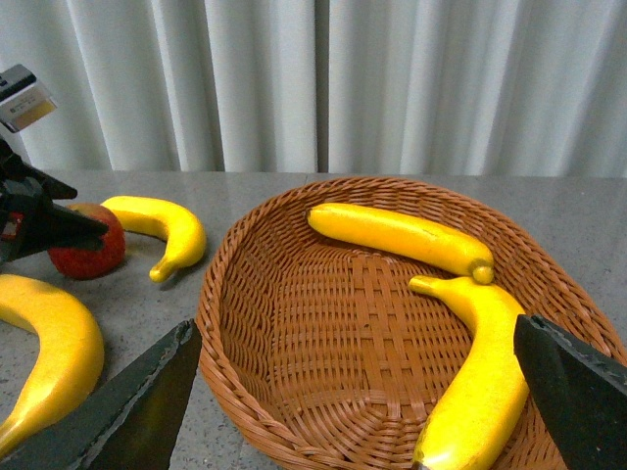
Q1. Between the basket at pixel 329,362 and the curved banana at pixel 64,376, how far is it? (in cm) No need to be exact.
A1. About 17 centimetres, straight-line.

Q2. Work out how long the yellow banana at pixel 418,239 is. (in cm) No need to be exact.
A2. Probably 18 centimetres.

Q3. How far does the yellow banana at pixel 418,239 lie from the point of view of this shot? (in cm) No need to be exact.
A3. Roughly 36 centimetres.

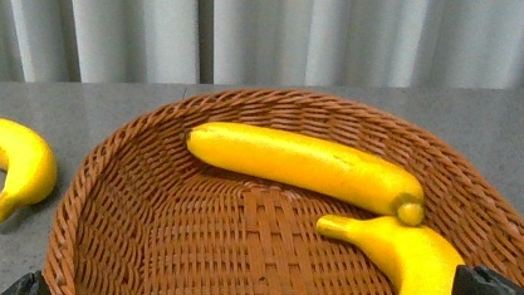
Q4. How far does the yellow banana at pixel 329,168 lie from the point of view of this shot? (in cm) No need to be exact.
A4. Roughly 36 centimetres.

